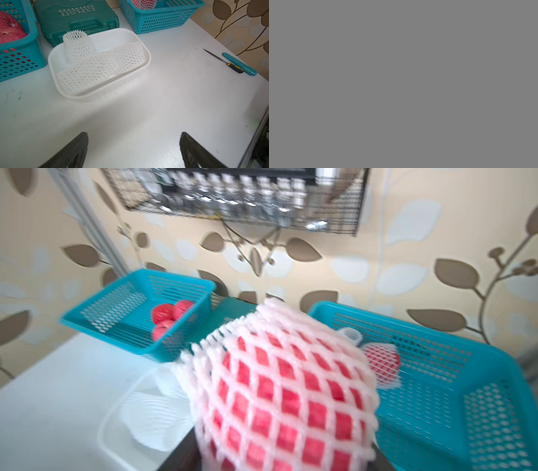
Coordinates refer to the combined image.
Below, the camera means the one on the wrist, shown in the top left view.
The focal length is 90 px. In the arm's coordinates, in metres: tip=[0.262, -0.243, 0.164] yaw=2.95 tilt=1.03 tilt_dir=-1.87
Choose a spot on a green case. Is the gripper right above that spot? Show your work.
Green case: at (75, 15)
Where the gripper would land: (123, 141)
Error right in the picture ≈ -0.186 m
Error up in the picture ≈ 0.341 m
Picture right, in the arm's axes = (cos(yaw), sin(yaw)) = (cos(2.95), sin(2.95)) = (-0.982, 0.190)
Picture up, in the arm's axes = (-sin(yaw), cos(yaw)) = (-0.190, -0.982)
Move = error right × picture right + error up × picture up = -0.186 × (-0.982, 0.190) + 0.341 × (-0.190, -0.982) = (0.118, -0.370) m
Goal = tip + move = (0.262, -0.243) + (0.118, -0.370) = (0.380, -0.613) m
Length of the move = √(0.118² + (-0.370)²) = 0.388 m
Lined up (within 0.02 m)? 0.388 ≥ 0.02, so no
